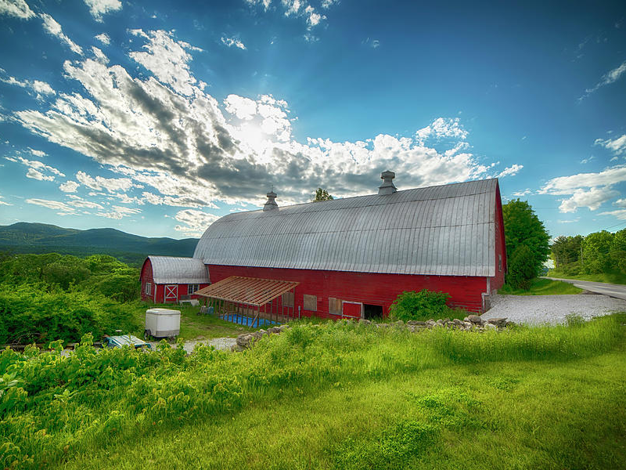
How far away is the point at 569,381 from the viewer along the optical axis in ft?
19.4

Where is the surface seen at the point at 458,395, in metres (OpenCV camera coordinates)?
(2.63, 2.89, 5.38)

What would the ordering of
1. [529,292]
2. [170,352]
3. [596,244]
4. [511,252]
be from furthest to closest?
[596,244] > [511,252] > [529,292] > [170,352]

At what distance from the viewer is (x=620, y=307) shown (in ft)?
42.1

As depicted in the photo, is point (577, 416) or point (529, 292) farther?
point (529, 292)

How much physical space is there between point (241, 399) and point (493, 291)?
16.8m

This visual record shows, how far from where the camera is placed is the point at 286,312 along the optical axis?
23.8 m

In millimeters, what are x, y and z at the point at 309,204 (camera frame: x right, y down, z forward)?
(-333, -2940, 28974)

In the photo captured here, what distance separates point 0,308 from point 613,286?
44.6m

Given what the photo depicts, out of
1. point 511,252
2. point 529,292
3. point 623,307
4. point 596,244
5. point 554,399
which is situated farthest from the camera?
point 596,244

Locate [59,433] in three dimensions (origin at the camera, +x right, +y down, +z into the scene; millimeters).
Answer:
(-3718, 2924, 4372)

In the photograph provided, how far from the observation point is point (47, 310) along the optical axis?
11439 mm

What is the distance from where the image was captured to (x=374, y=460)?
3668mm

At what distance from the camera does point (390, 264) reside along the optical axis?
18633 millimetres

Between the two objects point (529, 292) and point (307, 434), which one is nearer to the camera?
point (307, 434)

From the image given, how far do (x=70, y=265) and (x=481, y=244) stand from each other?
39.8m

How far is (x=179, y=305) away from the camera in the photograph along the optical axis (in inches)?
1141

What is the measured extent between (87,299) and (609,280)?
173 ft

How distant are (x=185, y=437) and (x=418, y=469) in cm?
326

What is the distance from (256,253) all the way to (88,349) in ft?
67.5

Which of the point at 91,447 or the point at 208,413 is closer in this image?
the point at 91,447

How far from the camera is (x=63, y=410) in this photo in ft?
16.0

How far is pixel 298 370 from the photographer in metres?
6.52
